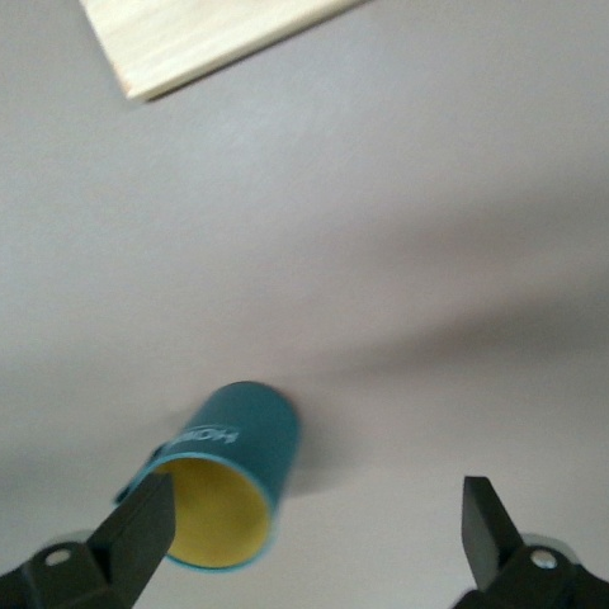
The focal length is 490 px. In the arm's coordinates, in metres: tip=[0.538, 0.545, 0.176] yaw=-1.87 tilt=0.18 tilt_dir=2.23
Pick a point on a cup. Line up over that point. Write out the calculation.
Cup: at (230, 459)
Spot straight below the gripper: (363, 330)
Offset right in the image ≈ -0.060 m
Offset up in the image ≈ -0.038 m
Image right, in the arm's axes = (cos(yaw), sin(yaw)) = (cos(-1.87), sin(-1.87)) = (-0.295, -0.956)
Image up, in the arm's axes = (-sin(yaw), cos(yaw)) = (0.956, -0.295)
Move = offset right × image right + offset up × image up = -0.060 × (-0.295, -0.956) + (-0.038) × (0.956, -0.295) = (-0.019, 0.069) m
Target = tip + move = (0.538, 0.545) + (-0.019, 0.069) = (0.519, 0.614) m
Length of the move = √((-0.019)² + 0.069²) = 0.072 m
Lined up before moving (within 0.02 m)? 0.072 ≥ 0.02, so no
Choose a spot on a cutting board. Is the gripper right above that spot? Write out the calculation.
Cutting board: at (159, 43)
Spot straight below the gripper: (363, 330)
Offset right in the image ≈ -0.113 m
Offset up in the image ≈ 0.173 m
Image right, in the arm's axes = (cos(yaw), sin(yaw)) = (cos(-1.87), sin(-1.87)) = (-0.295, -0.956)
Image up, in the arm's axes = (-sin(yaw), cos(yaw)) = (0.956, -0.295)
Move = offset right × image right + offset up × image up = -0.113 × (-0.295, -0.956) + 0.173 × (0.956, -0.295) = (0.199, 0.057) m
Target = tip + move = (0.538, 0.545) + (0.199, 0.057) = (0.737, 0.602) m
Length of the move = √(0.199² + 0.057²) = 0.207 m
Lined up (within 0.02 m)? 0.207 ≥ 0.02, so no
